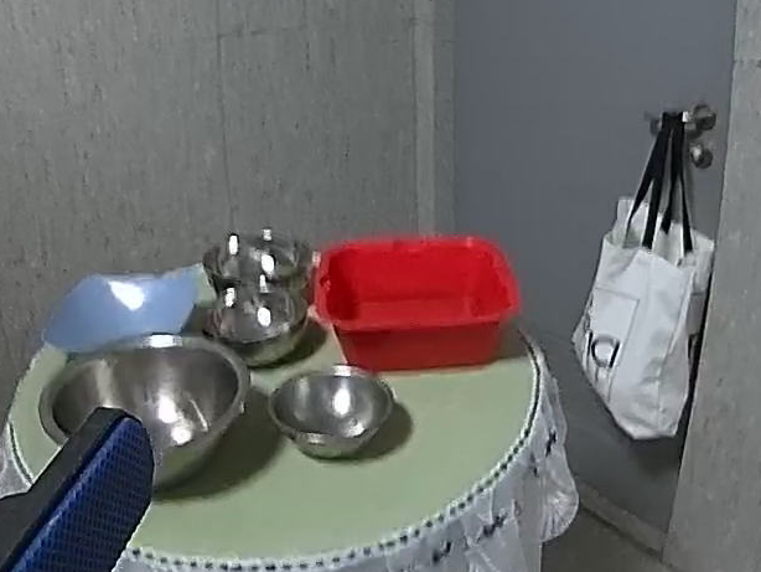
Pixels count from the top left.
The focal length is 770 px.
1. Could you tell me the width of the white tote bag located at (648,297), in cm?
Roughly 21.3 centimeters
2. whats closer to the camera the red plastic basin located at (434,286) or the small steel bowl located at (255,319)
The small steel bowl
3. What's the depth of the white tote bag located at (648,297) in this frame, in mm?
Roughly 1399 millimeters
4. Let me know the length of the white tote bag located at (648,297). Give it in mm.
Roughly 625 millimeters
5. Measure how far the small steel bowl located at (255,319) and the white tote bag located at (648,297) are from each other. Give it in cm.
Roughly 80.2 centimeters
